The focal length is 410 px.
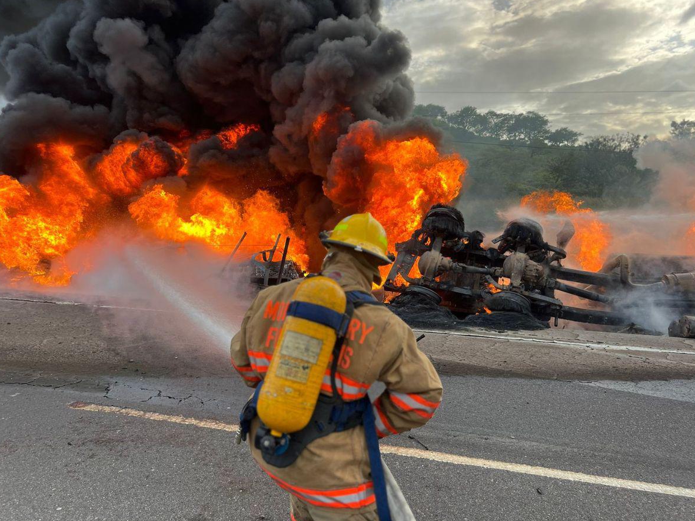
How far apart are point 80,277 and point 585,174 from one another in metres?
41.0

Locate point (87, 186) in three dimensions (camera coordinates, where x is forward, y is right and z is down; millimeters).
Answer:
(19351, -12100, -3462)

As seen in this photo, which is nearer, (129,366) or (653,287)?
(129,366)

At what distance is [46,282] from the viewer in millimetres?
14074

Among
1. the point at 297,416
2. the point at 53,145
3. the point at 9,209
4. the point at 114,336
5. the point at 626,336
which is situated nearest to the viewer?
the point at 297,416

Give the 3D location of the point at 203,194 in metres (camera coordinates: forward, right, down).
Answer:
(20.28, -7.01, -3.23)

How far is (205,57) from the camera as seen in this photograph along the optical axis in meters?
20.4

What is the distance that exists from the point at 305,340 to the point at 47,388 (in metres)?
4.43

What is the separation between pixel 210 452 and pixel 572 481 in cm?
265

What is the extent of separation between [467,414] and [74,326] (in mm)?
6377

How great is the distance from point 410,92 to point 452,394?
21442 millimetres

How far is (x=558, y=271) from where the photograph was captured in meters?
10.7

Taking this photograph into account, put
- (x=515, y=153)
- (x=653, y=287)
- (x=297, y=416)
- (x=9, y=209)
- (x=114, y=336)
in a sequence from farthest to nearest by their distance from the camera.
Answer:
1. (x=515, y=153)
2. (x=9, y=209)
3. (x=653, y=287)
4. (x=114, y=336)
5. (x=297, y=416)

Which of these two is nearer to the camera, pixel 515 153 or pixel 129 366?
pixel 129 366

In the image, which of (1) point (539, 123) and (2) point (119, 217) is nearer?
(2) point (119, 217)

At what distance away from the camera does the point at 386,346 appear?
5.00 feet

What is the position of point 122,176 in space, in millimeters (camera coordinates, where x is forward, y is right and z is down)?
(19142, -10374, -3886)

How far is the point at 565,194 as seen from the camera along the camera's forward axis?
111ft

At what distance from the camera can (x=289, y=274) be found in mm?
14029

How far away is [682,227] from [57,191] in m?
26.3

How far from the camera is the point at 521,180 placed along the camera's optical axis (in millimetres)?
43615

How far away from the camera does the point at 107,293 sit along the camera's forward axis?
1244cm

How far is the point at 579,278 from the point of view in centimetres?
1079
